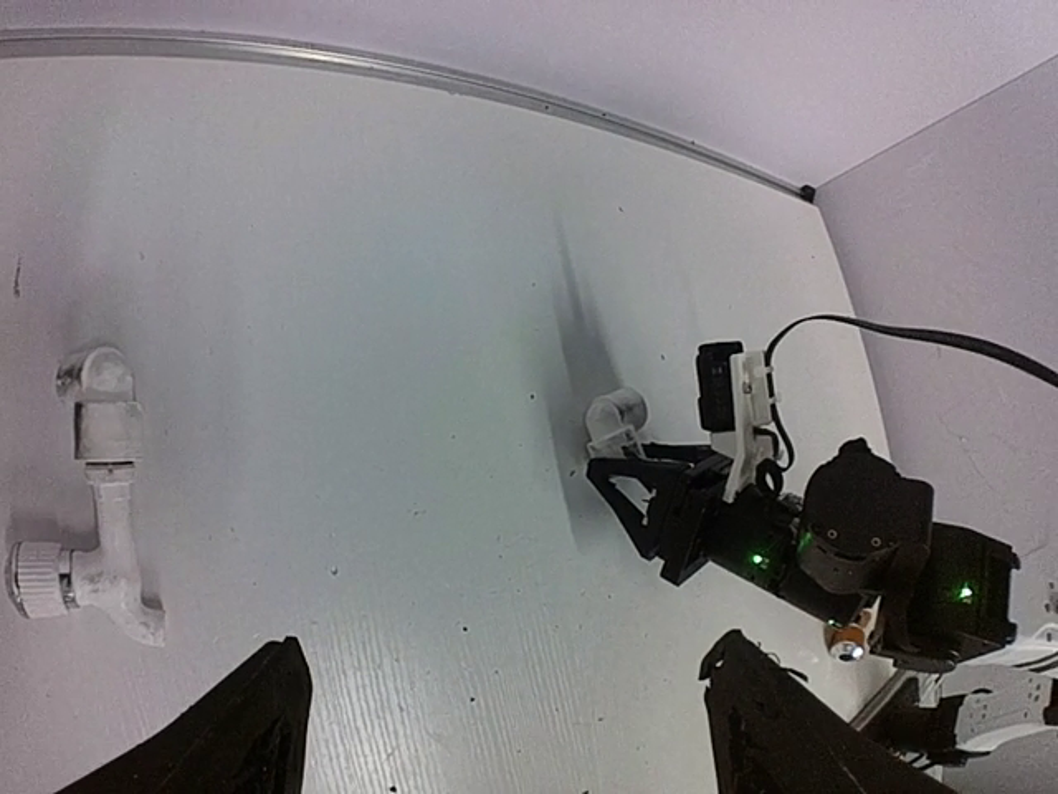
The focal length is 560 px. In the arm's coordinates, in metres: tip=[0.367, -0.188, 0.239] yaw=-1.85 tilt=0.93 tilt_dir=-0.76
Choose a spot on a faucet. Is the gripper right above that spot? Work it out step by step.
Faucet: at (53, 579)
Where the gripper would land: (293, 603)
Offset right in the picture ≈ -0.133 m
Offset up in the picture ≈ -0.004 m
Picture right, in the arm's axes = (cos(yaw), sin(yaw)) = (cos(-1.85), sin(-1.85)) = (-0.276, -0.961)
Picture up, in the arm's axes = (-sin(yaw), cos(yaw)) = (0.961, -0.276)
Move = offset right × picture right + offset up × picture up = -0.133 × (-0.276, -0.961) + (-0.004) × (0.961, -0.276) = (0.033, 0.129) m
Goal = tip + move = (0.367, -0.188) + (0.033, 0.129) = (0.400, -0.059) m
Distance to move = √(0.033² + 0.129²) = 0.133 m
Lined up (within 0.02 m)? 0.133 ≥ 0.02, so no
